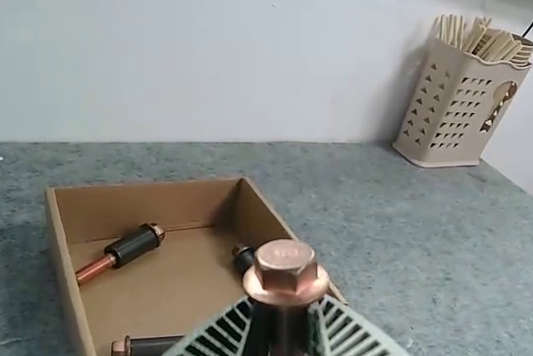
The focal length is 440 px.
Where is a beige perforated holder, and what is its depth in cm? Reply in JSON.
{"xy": [463, 93], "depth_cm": 59.8}
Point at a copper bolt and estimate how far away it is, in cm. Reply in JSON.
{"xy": [285, 279], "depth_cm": 10.6}
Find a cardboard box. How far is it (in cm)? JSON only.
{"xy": [180, 284], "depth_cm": 32.3}
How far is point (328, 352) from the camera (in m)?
0.096
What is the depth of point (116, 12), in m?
0.390
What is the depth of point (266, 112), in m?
0.532
